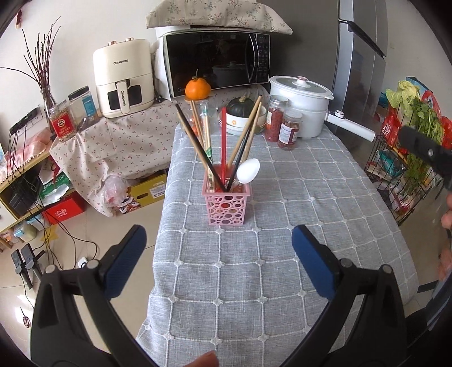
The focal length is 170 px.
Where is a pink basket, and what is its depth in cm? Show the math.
Pixel: (226, 208)
Opposite edges: (205, 198), (245, 208)
Span in the image = √((245 − 205)² + (208 − 198)²) = 41 px
Real span ≈ 7.1 cm
Depth = focal length × real span / span in the image = 170 × 7.1 / 41 = 29.4 cm
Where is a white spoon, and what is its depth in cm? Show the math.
Pixel: (248, 170)
Opposite edges: (241, 183), (254, 158)
Span in the image = √((254 − 241)² + (183 − 158)²) = 28 px
Real span ≈ 4.4 cm
Depth = focal length × real span / span in the image = 170 × 4.4 / 28 = 26.7 cm
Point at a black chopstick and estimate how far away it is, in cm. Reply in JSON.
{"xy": [215, 175], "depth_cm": 27.5}
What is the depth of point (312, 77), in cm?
61.8
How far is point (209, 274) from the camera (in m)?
0.26
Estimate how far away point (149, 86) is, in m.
0.56
